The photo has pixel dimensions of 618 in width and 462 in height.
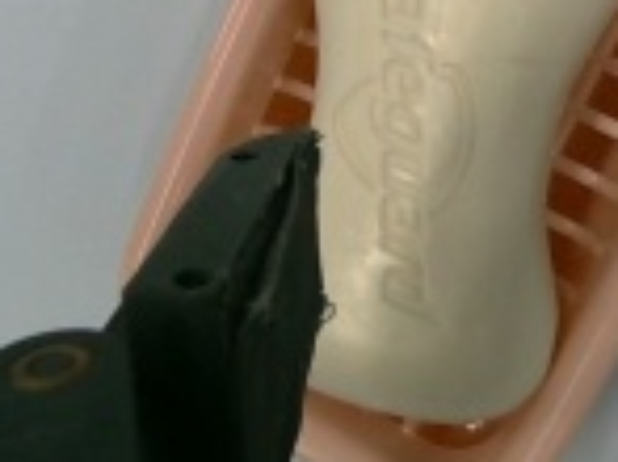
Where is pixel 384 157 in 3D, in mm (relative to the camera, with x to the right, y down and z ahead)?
(12, -11, 140)

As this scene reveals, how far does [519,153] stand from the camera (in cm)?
13.7

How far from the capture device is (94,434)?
65 millimetres

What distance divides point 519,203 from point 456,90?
0.068ft

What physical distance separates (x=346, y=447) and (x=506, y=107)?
0.068 metres

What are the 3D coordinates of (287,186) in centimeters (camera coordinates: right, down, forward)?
(-0.2, -0.5, 9.2)

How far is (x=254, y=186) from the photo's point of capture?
0.294ft

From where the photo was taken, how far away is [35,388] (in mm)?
71

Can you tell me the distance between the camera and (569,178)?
0.159m

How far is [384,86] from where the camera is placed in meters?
0.138

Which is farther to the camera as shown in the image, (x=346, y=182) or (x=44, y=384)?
(x=346, y=182)

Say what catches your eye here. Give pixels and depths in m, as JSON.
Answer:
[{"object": "soap", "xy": [460, 119], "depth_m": 0.135}]

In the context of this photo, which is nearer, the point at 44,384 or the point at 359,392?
the point at 44,384

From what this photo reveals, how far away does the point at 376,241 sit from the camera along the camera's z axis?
0.466 ft

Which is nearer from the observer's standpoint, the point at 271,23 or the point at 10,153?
the point at 271,23

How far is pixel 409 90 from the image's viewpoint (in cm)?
13.7

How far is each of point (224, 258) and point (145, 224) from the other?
0.098 m
